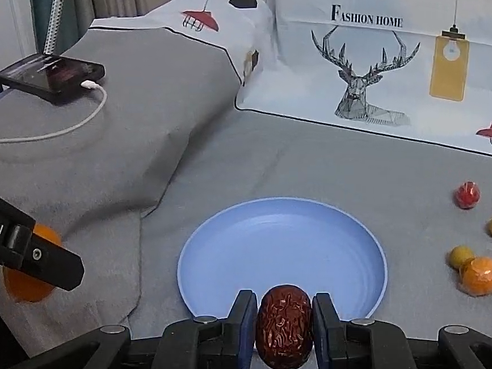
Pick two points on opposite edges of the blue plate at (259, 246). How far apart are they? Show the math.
True span ≈ 20.2 cm
Edges: (179, 257), (385, 259)
Span in pixels = √((385 − 179)² + (259 − 257)²) = 206 px
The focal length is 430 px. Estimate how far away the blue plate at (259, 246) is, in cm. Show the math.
Depth = focal length × true span / span in pixels = 430 × 20.2 / 206 = 42.2 cm
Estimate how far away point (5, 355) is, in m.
0.29
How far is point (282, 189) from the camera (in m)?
0.54
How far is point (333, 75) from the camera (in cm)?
74.3
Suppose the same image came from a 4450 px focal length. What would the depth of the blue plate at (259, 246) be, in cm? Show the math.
Depth = focal length × true span / span in pixels = 4450 × 20.2 / 206 = 436.4 cm
